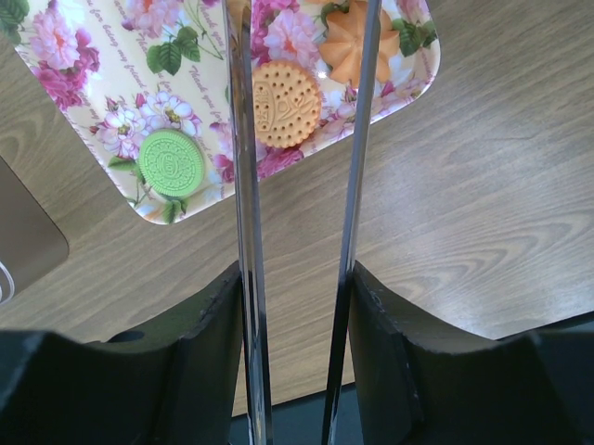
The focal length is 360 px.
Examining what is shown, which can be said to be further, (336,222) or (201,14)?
(336,222)

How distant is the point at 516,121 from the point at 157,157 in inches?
8.59

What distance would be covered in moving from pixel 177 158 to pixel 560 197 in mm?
239

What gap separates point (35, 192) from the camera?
273mm

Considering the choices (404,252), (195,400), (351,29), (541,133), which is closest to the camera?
(195,400)

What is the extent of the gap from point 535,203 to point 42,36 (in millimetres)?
321

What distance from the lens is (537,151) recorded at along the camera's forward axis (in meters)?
0.210

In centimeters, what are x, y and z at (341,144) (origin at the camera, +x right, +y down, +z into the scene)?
(2.5, -5.0, 22.4)

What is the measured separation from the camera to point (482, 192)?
0.738 ft

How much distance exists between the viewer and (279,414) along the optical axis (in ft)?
1.103

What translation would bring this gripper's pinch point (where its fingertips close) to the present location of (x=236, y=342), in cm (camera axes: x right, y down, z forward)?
(-1.9, 2.1, -2.9)

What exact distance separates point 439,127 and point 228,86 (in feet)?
0.417

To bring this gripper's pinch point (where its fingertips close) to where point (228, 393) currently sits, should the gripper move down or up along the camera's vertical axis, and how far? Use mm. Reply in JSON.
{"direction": "down", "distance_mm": 33}

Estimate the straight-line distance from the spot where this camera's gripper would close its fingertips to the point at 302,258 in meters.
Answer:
0.114

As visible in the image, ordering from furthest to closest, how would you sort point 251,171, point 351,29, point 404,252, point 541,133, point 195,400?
1. point 404,252
2. point 541,133
3. point 351,29
4. point 251,171
5. point 195,400

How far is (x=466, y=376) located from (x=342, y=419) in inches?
12.78

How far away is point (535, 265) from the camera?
241mm

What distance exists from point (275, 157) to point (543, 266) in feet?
0.630

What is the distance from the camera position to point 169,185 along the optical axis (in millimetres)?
241

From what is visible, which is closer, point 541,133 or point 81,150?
point 541,133

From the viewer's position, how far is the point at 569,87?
195 mm

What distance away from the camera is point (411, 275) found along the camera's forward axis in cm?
25.7

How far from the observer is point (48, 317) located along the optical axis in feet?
1.078

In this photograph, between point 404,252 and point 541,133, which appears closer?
point 541,133

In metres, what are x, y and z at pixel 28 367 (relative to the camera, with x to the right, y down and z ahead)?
(-0.026, 0.014, 0.035)

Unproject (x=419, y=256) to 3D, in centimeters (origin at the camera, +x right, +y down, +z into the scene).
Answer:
(8.2, 2.1, 24.9)

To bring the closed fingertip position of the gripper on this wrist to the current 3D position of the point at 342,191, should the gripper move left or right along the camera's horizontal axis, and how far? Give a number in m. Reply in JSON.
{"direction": "right", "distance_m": 0.029}
